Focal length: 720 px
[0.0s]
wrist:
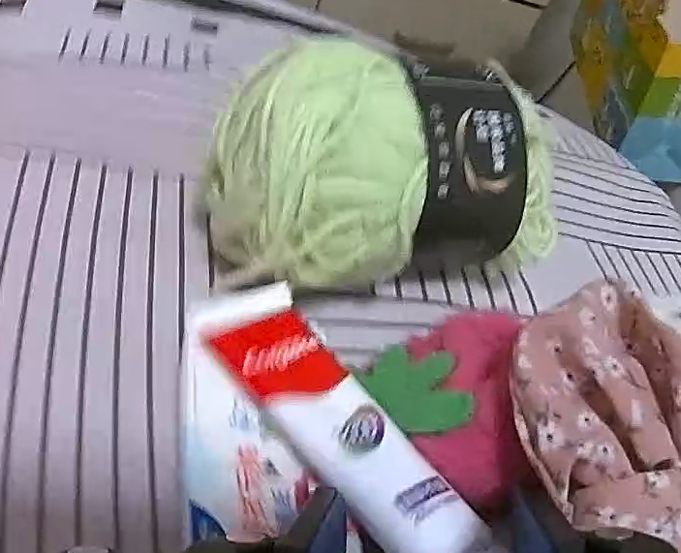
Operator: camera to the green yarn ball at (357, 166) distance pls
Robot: ~0.201m.
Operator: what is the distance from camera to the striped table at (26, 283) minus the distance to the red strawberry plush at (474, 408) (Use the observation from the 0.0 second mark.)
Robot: ~0.041m.
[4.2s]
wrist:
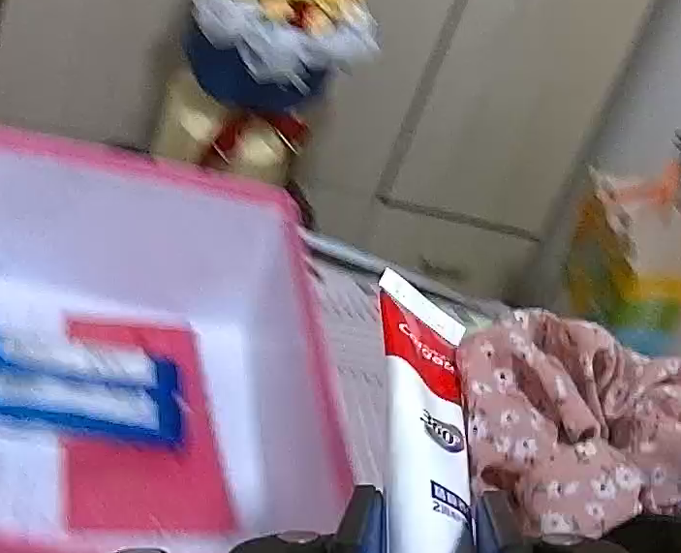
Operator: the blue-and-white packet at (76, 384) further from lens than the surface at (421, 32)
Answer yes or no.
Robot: No.
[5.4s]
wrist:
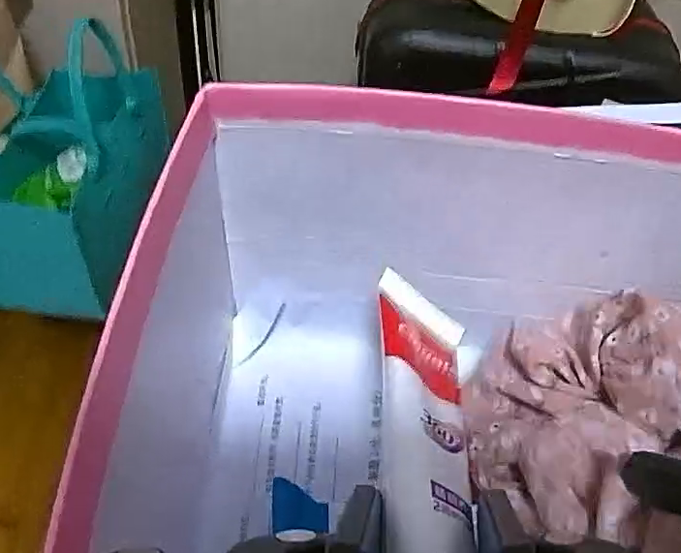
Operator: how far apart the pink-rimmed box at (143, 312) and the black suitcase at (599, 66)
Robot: ~0.662m.
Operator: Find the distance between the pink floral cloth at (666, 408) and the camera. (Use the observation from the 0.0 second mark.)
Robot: ~0.156m.
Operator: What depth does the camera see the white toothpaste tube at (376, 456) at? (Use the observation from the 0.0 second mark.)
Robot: ~0.168m.
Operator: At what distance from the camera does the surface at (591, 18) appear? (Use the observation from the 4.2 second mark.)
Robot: ~1.182m.
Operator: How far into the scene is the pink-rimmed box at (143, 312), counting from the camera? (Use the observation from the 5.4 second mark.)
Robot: ~0.154m.
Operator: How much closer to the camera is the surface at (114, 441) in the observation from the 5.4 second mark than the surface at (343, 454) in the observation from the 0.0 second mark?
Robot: 0.034m.
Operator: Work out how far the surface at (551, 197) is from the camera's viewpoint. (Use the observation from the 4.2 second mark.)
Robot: ~1.365m.
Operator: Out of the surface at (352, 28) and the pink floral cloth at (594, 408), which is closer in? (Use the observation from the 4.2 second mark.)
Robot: The pink floral cloth at (594, 408).
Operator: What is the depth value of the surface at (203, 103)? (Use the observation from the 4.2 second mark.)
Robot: ~0.947m.
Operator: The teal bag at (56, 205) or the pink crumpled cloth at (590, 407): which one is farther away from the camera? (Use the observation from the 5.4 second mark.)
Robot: The teal bag.
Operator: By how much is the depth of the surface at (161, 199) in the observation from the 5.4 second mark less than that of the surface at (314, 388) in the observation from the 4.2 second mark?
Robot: 0.164m.
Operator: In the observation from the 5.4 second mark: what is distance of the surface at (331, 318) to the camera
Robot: ~0.259m.
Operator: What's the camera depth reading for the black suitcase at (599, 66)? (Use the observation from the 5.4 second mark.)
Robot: ~0.694m.
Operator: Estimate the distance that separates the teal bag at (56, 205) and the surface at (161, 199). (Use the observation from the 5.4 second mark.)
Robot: ~0.648m.
